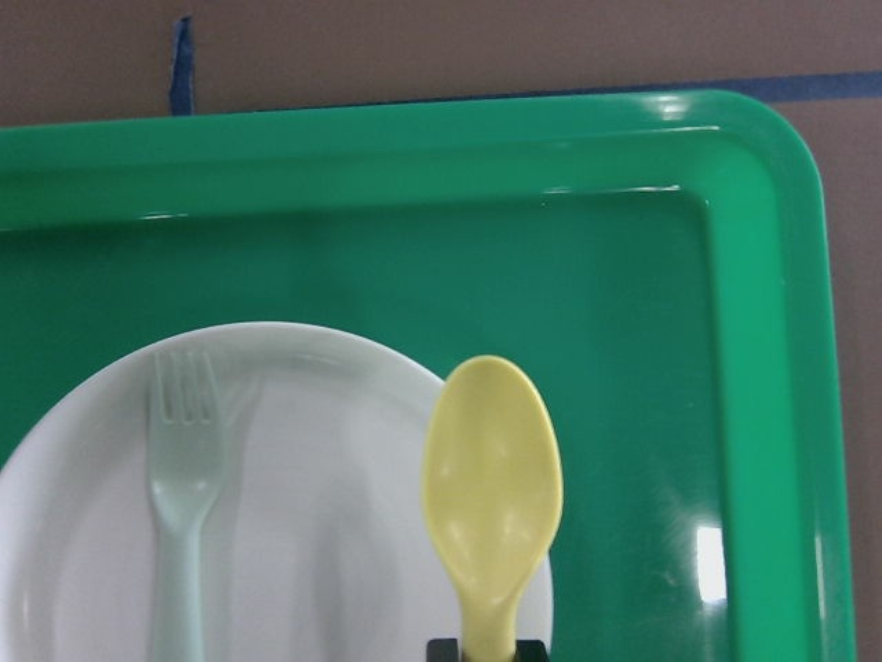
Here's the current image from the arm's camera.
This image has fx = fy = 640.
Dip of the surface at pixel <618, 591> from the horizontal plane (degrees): 0
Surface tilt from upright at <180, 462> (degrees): 86
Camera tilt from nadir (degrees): 4
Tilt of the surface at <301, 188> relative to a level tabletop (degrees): 72
